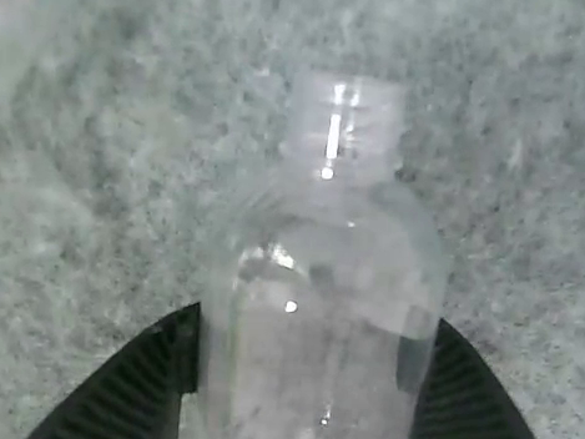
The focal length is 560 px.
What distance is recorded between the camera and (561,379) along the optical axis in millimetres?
152

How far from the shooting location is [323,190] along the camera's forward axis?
120 mm

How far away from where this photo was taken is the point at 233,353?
0.128 metres

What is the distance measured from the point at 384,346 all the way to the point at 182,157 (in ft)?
0.203

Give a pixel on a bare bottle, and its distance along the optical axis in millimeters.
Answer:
(324,246), 124 millimeters

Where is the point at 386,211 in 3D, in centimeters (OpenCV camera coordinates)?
(2.0, -0.2, 12.3)

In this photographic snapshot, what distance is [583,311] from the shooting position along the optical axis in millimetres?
146

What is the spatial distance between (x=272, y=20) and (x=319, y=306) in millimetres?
62

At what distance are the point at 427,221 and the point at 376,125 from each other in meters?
0.027

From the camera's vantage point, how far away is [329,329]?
12.7 cm

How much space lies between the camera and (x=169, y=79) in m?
0.117

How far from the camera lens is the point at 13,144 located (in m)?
0.118

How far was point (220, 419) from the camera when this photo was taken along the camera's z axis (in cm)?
13.2

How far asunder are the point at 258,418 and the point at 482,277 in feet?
0.211

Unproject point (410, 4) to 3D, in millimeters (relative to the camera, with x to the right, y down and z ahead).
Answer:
(24, -44, 117)
